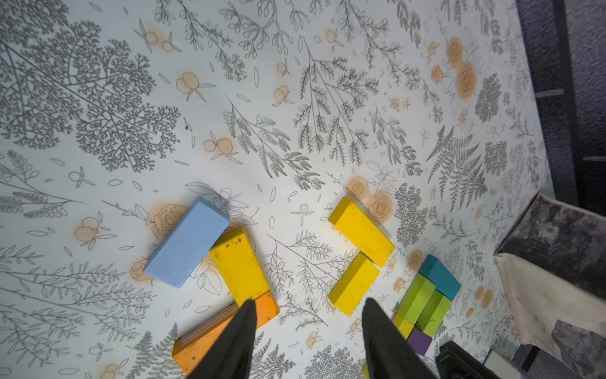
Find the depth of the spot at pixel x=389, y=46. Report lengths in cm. 21.6 centimeters
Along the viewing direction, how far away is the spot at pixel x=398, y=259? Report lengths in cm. 28.2 centimeters
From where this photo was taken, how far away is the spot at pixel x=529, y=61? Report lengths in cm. 35.3 centimeters
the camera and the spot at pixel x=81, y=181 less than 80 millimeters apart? no
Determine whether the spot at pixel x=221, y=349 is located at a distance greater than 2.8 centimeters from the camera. yes
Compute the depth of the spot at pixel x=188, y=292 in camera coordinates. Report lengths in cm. 17.9 centimeters
